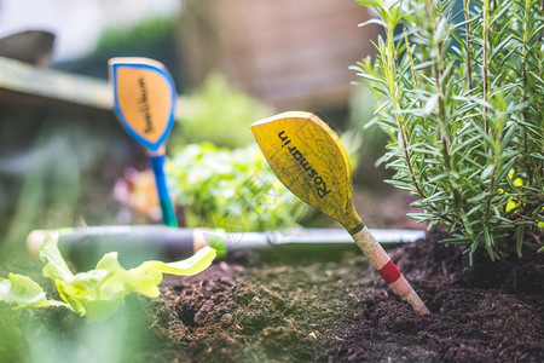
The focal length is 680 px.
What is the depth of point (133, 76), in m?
0.697
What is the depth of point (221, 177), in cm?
76.2
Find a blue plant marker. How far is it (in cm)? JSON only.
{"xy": [146, 114], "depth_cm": 70.8}
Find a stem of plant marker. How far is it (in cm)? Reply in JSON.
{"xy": [388, 269], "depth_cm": 50.1}
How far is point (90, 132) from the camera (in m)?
0.996
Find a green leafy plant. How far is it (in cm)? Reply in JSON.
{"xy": [230, 189], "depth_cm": 74.0}
